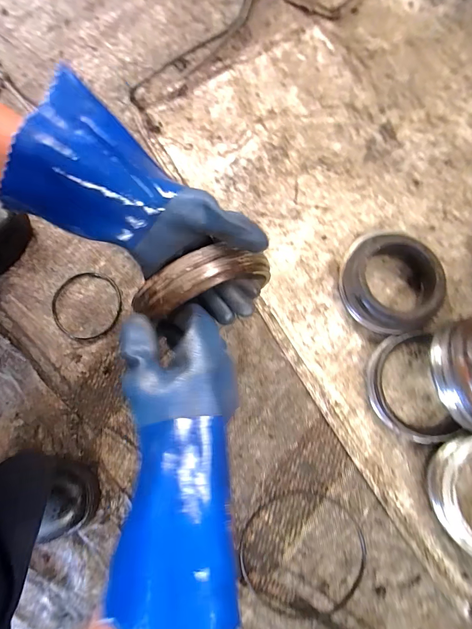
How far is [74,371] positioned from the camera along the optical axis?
50.7cm

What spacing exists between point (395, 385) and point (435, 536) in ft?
0.69

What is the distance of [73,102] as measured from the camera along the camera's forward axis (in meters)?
0.24

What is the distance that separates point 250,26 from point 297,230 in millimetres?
415

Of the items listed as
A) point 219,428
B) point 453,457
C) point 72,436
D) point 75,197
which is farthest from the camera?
point 72,436

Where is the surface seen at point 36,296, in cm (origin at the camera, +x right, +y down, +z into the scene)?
(-32.5, -3.0, 52.8)

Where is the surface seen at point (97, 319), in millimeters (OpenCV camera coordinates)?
(-223, 7, 523)

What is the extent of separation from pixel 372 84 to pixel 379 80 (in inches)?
0.70

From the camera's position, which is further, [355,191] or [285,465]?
[355,191]

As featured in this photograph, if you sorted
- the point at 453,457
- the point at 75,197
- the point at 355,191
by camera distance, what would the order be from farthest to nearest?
the point at 355,191 → the point at 453,457 → the point at 75,197

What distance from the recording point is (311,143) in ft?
1.90

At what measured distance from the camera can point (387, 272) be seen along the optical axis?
0.54 meters

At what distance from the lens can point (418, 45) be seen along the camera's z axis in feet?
1.99

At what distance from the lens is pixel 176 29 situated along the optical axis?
0.62 metres

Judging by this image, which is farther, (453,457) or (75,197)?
(453,457)

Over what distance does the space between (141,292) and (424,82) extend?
0.66 metres

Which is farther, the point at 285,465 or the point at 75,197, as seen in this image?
the point at 285,465

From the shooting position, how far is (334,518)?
1.524ft

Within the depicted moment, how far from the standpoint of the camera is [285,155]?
1.881 feet

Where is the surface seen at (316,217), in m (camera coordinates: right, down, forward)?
(0.138, -0.166, 0.554)

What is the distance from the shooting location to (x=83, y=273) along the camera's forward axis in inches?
21.11

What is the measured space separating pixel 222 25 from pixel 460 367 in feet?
2.36

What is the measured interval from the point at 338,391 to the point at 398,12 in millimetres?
727
